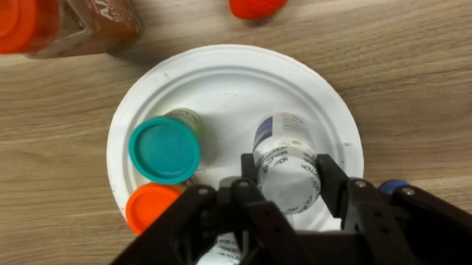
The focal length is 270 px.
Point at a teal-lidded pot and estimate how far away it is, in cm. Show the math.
Location: (165, 149)
Opposite edges: (131, 161), (198, 140)
Apparent span = √((198 - 131)² + (161 - 140)²) = 70 px
Physical span ≈ 5.1 cm
Depth = focal length · physical span / apparent span = 270 · 5.1 / 70 = 19.7 cm
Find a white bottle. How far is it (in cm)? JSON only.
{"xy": [287, 162], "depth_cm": 15.3}
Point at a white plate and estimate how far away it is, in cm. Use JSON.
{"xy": [229, 92], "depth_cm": 22.4}
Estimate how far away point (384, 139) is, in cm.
23.4
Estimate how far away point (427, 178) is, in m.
0.244
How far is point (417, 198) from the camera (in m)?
0.113
